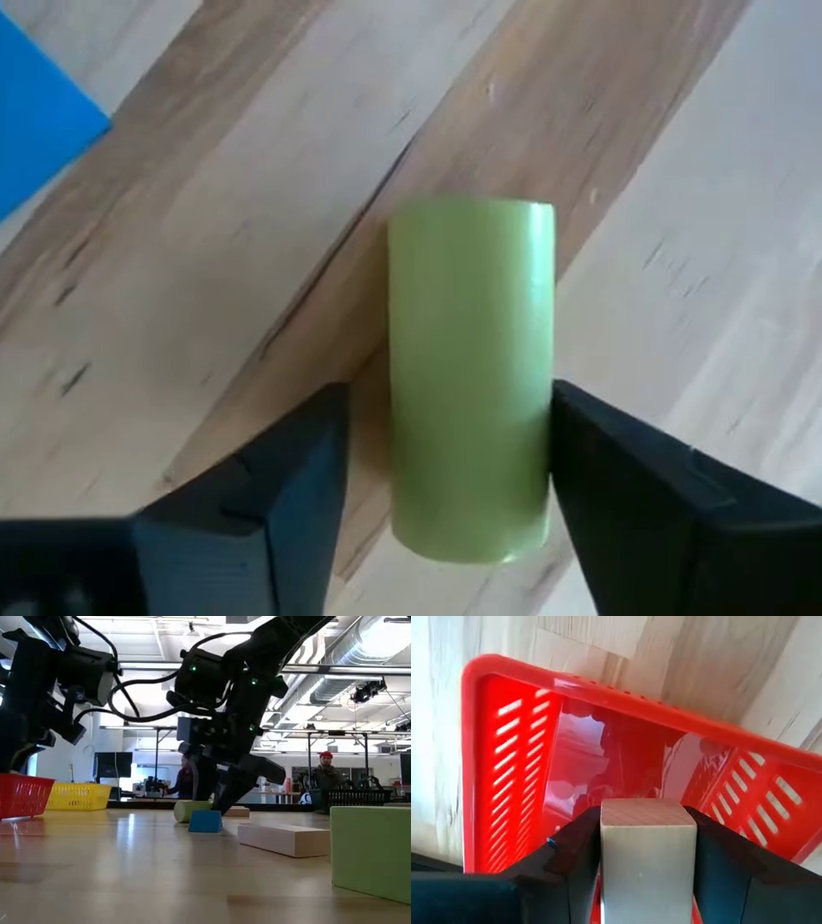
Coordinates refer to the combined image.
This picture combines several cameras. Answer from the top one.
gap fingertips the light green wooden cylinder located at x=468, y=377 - 1.9 cm
